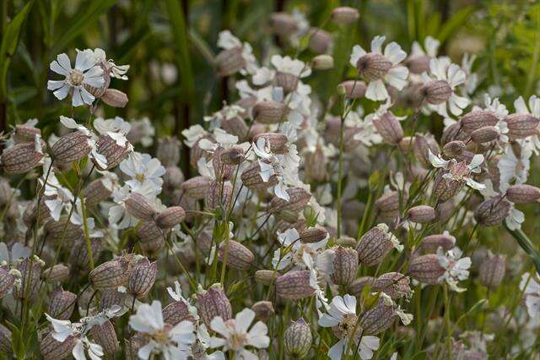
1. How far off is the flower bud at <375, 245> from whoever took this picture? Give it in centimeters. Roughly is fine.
50cm
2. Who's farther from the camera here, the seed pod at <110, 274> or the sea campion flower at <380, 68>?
the sea campion flower
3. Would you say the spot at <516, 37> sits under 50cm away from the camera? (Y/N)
N
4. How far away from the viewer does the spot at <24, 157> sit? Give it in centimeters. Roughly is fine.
52cm
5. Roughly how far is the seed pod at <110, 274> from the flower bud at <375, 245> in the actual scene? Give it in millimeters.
97mm
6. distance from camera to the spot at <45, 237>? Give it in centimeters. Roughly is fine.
56cm
